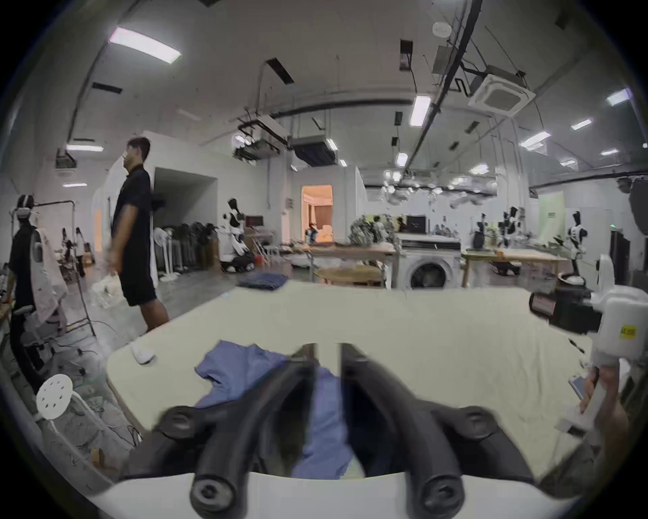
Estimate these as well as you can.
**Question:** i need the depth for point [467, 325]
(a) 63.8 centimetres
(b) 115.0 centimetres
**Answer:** a

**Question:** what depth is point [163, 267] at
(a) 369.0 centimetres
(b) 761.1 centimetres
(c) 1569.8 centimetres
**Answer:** a

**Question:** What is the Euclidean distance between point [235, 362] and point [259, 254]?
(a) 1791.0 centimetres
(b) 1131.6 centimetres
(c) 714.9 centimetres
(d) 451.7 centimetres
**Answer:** d

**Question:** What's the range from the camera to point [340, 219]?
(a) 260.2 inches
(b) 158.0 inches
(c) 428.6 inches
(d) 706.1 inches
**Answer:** a

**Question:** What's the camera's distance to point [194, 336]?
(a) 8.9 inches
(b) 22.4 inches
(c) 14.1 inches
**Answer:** b

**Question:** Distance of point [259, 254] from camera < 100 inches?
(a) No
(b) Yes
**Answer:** a

